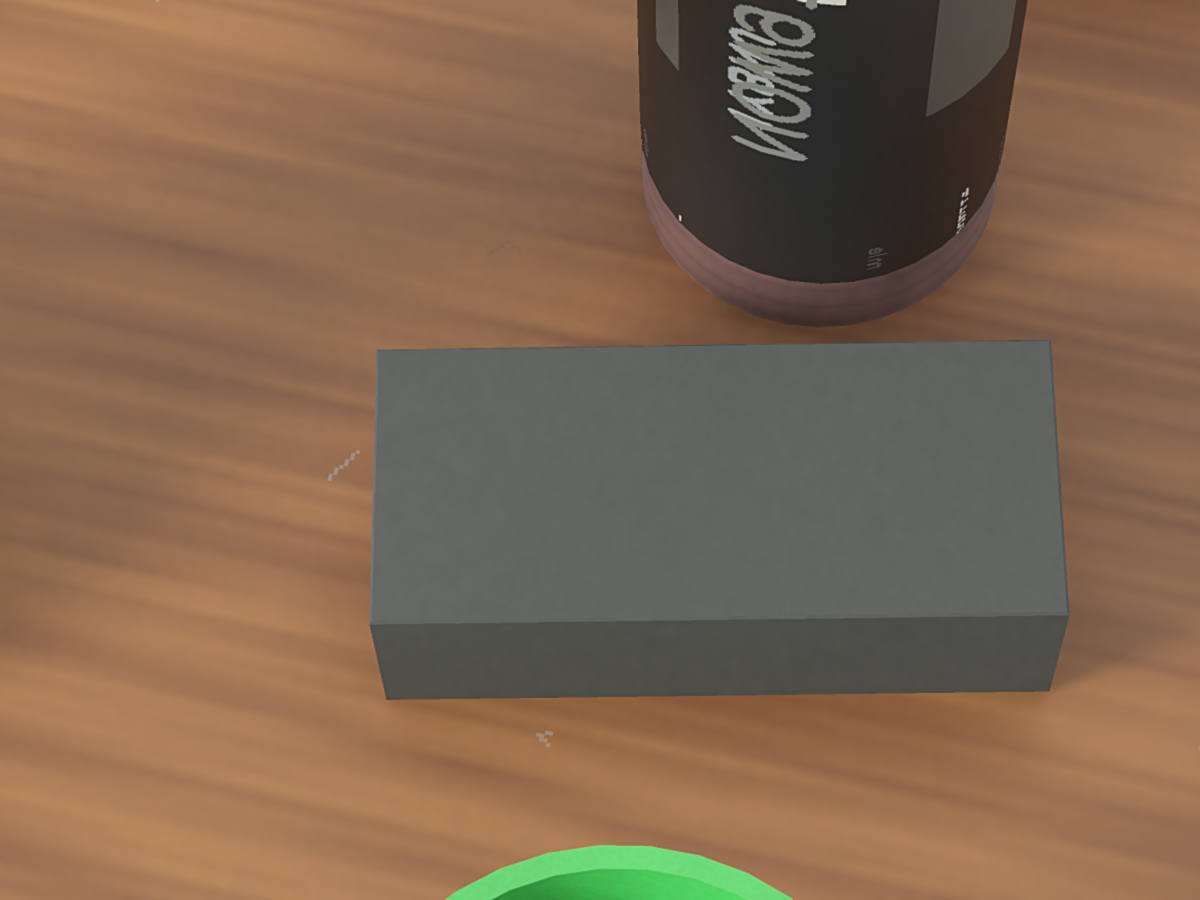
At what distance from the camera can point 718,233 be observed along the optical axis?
531 millimetres

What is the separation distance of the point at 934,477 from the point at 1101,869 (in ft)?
0.21

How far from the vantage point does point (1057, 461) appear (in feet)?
1.65

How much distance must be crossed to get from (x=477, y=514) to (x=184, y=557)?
57mm

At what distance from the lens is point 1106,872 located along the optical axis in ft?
1.67

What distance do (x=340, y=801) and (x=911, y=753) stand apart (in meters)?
0.09

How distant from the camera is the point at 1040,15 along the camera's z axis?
0.57 meters

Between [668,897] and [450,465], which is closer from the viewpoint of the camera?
[668,897]

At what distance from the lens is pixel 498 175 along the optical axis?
56.1cm

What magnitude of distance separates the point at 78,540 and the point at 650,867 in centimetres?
14.6

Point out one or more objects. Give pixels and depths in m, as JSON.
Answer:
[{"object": "block", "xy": [717, 520], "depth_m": 0.500}]

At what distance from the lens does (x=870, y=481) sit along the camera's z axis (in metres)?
0.50

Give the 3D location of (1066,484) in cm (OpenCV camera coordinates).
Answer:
(7.3, 0.5, 53.5)

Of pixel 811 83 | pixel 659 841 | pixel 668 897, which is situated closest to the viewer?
pixel 668 897

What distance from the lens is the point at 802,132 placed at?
0.49 m

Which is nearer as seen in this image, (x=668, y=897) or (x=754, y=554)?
(x=668, y=897)

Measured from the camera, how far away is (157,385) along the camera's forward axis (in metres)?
0.55

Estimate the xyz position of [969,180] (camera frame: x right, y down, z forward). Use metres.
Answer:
(0.056, -0.041, 0.524)
